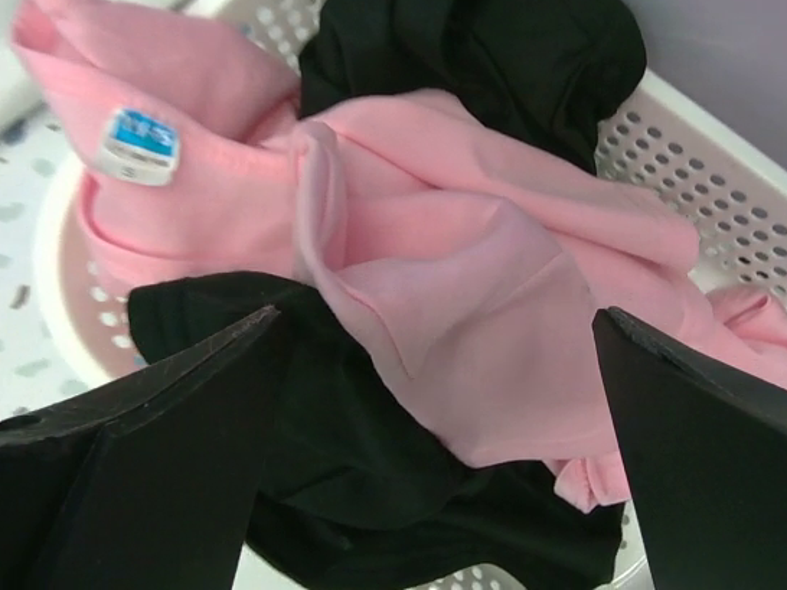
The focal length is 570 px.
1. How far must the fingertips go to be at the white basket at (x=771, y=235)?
about 18.6 cm
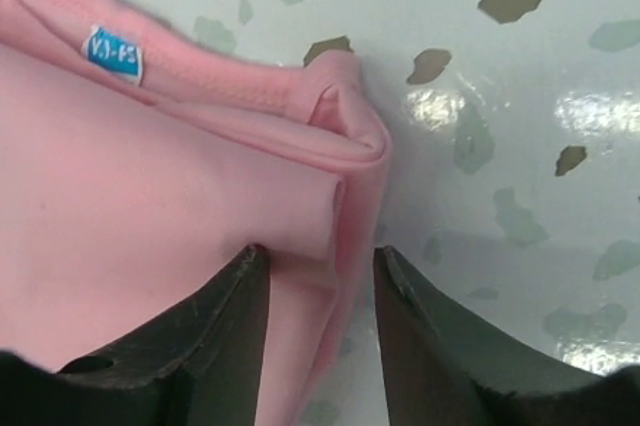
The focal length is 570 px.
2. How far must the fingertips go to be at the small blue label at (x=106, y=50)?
about 11.0 cm
